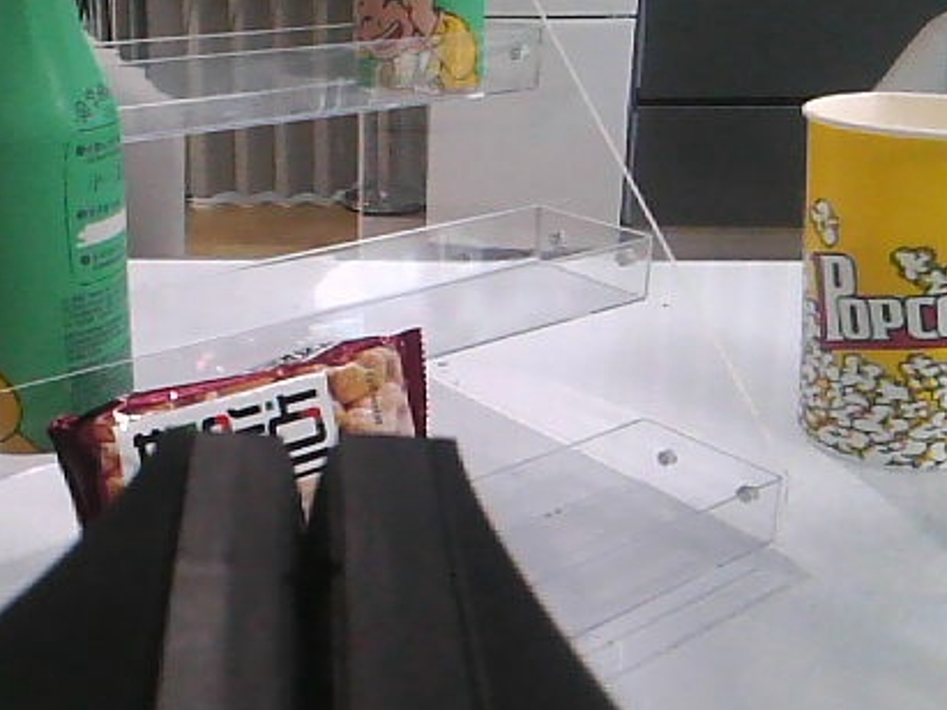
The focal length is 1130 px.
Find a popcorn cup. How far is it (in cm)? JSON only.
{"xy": [904, 344], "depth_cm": 55.4}
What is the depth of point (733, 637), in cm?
44.7
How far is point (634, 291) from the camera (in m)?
0.54
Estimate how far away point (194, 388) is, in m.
0.37
